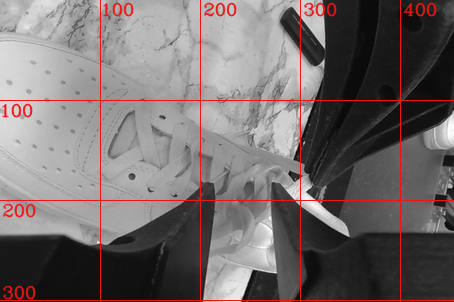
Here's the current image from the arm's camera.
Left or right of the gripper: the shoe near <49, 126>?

left

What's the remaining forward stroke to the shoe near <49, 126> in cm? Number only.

2.0

